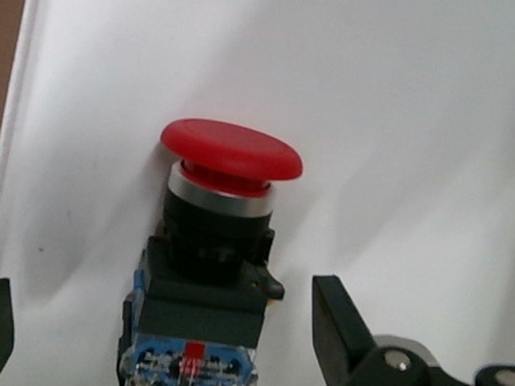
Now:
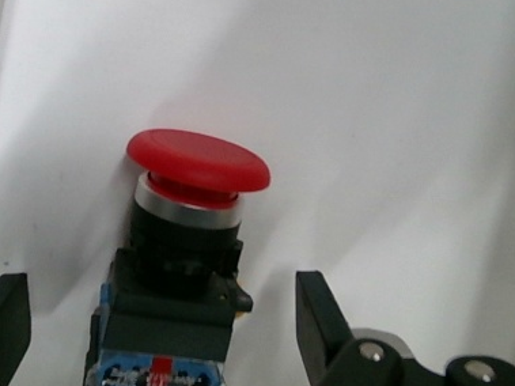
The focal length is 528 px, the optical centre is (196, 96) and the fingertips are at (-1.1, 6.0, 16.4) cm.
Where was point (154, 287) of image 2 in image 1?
[187, 274]
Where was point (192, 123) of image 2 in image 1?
[224, 112]
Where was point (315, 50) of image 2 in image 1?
[347, 42]
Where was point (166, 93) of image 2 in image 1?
[198, 82]
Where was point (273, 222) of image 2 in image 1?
[304, 210]
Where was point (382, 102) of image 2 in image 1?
[413, 94]
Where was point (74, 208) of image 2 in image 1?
[107, 196]
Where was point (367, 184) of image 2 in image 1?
[397, 176]
